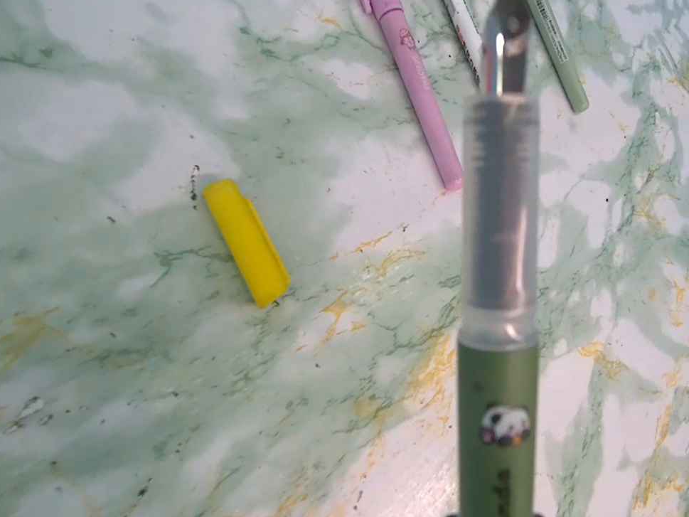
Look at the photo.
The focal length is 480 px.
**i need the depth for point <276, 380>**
18.0 centimeters

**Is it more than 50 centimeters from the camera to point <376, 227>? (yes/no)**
no

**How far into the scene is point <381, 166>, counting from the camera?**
21.4 centimeters

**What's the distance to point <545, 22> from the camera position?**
26.6 centimeters

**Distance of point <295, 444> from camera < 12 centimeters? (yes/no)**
no

